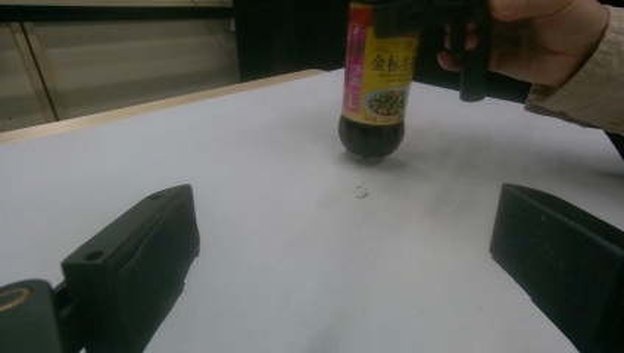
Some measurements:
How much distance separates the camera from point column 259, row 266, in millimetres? Roughly 205 millimetres.
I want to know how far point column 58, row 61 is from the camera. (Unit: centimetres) It's roughly 121.7 centimetres from the lens.
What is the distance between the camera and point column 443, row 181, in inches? Maybe 12.2 inches.
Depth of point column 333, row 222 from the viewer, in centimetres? The camera is 24.7 centimetres from point column 333, row 222.
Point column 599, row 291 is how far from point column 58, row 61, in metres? Close to 1.618 metres.
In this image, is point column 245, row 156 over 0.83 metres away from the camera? No.
